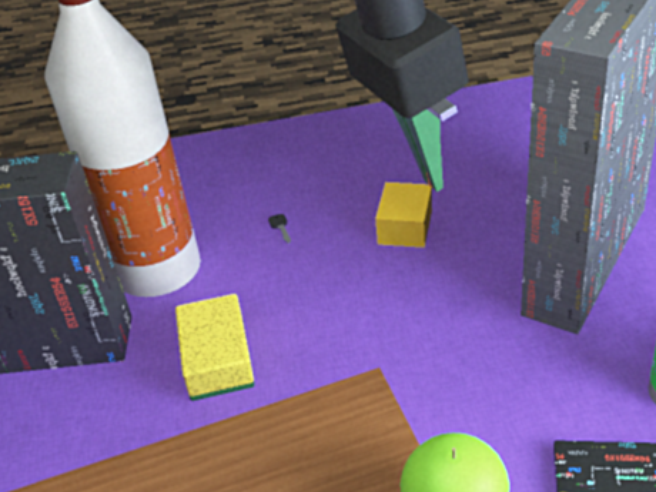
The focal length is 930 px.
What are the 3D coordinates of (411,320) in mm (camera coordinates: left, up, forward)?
(-78, -69, 864)

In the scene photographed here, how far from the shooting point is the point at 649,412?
2.480 feet

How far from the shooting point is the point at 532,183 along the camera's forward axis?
74.9 centimetres

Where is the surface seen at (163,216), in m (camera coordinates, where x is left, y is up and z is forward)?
(0.152, 0.028, 0.872)

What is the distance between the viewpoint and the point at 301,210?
39.48 inches

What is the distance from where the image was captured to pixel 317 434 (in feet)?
2.546

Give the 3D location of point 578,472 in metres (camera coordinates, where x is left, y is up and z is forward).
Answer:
(-0.193, -0.175, 0.709)

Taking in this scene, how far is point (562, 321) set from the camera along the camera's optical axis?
82.8 cm

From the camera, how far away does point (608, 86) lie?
2.179 ft

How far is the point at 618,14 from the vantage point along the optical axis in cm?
68.7

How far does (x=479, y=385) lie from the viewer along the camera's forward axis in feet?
2.613

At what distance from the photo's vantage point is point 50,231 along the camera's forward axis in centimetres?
75.9
